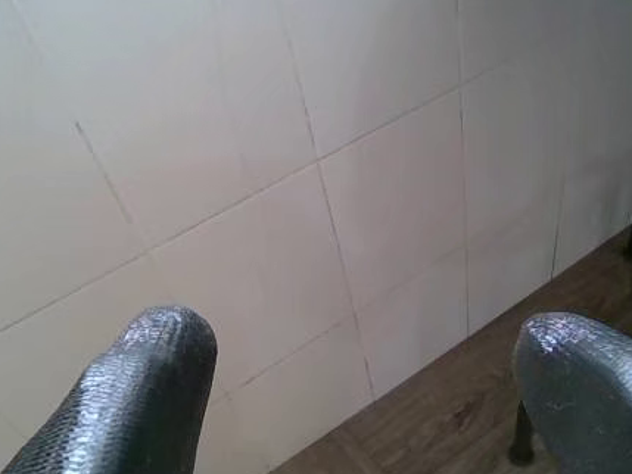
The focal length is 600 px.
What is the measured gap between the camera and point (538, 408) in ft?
0.306

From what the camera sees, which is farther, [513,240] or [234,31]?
[513,240]

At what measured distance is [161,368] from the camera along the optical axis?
0.077m

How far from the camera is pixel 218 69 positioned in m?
0.503

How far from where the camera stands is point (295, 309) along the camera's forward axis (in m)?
0.707

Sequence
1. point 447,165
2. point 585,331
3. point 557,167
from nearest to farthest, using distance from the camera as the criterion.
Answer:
point 585,331 < point 447,165 < point 557,167

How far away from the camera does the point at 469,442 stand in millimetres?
833

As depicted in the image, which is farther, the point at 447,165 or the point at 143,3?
the point at 447,165

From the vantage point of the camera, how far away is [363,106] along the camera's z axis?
606 millimetres

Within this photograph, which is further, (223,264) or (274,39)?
(223,264)

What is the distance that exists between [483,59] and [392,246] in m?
0.240

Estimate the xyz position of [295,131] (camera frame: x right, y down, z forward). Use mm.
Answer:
(-20, -99, 576)

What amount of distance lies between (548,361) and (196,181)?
1.584 ft

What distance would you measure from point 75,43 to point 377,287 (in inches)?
18.27

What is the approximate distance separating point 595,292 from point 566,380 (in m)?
0.994

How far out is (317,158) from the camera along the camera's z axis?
60.7 centimetres

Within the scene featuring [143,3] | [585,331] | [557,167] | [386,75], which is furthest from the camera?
[557,167]

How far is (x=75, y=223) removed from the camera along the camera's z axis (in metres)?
0.505

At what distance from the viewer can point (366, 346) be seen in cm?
82.6

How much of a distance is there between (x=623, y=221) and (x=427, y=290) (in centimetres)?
45.4

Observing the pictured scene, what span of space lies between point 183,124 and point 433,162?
317 millimetres

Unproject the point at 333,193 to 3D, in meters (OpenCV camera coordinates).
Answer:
(0.018, -0.045, 0.644)

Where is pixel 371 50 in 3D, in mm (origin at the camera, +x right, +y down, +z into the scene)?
(53, -175, 577)
